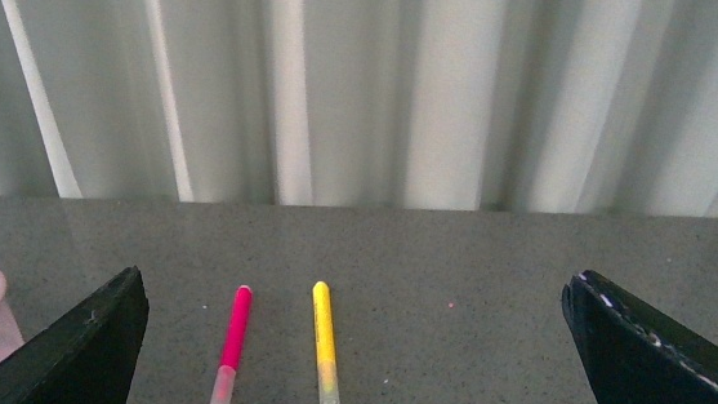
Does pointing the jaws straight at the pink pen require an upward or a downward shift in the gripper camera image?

Down.

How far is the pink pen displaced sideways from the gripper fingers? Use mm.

Left 75 millimetres.

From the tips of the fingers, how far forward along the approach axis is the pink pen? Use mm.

192 millimetres.

